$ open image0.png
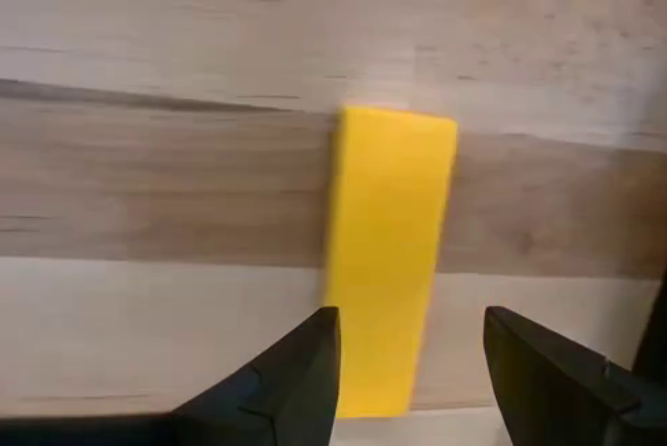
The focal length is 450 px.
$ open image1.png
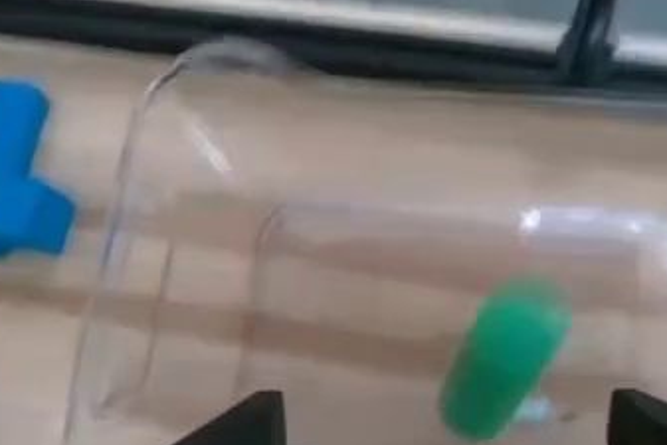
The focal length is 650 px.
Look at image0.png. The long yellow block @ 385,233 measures 0.033 m across.
